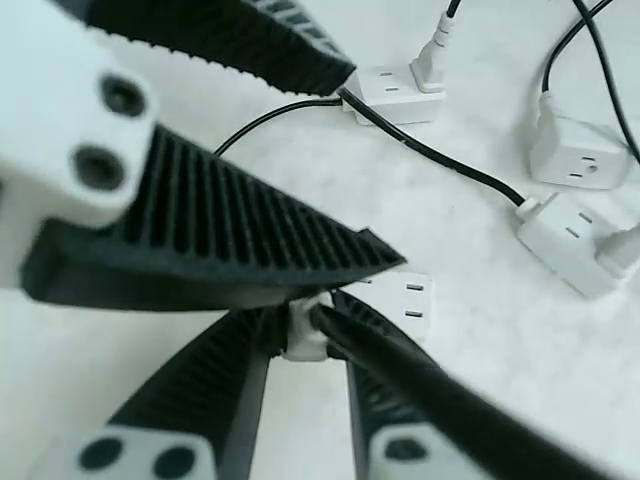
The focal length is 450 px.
Prompt: how far away is the free white outlet socket seen at (407, 298) from the camera in this shot
Say it as you would aloud.
Response: two hundred millimetres

Prompt: Does the gap between the lens and the loose white two-prong plug seen at (302, 333) exceed 70 millimetres? True or false?
Response: true

Prompt: Need depth of point (196, 225) from the camera. Say it as you would aloud.
Response: seventy millimetres

Prompt: At what distance from the camera does point (518, 294) appear? Say it as you would aloud.
Response: two hundred thirteen millimetres

Prompt: So how far away from us is point (182, 127) in this picture? Say it as you would aloud.
Response: two hundred fifty-six millimetres

Prompt: Can you tell me which is farther away, point (406, 83) or point (221, 301)?
Response: point (406, 83)

Prompt: need distance the loose white two-prong plug seen at (302, 333) to the free white outlet socket seen at (407, 298)
Say it as you would aloud.
Response: ninety-one millimetres

Prompt: How much distance separates the camera from point (525, 192)? Say it as you would aloud.
Response: two hundred forty-two millimetres

